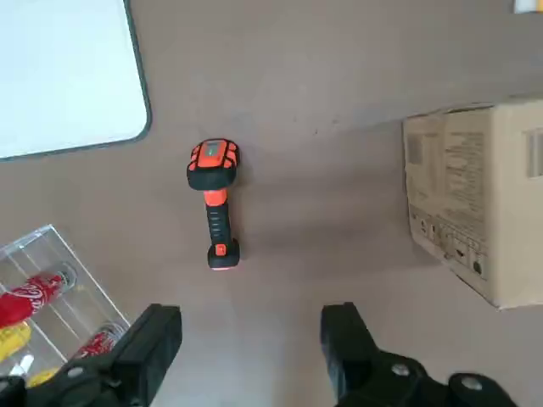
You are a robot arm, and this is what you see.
Looking through the camera, the table at (339,76) is about 50.4 cm away.
Along the camera's viewing axis, the barcode scanner at (213,198) is 46.9 cm out.
Judging by eye, the spot at pixel (333,290) is 58.2 cm from the camera.
In this photo, of the bottle rack at (75,312) and the cardboard box at (480,190), the more distant one is the bottle rack.
From where the picture was taken, the spot at pixel (92,274) is about 58.7 cm away.
The distance between the camera and the spot at pixel (407,290) comes out to 58.0 cm.
The spot at pixel (92,235) has a depth from the camera of 57.0 cm.
The picture puts the spot at pixel (233,66) at a depth of 50.4 cm.
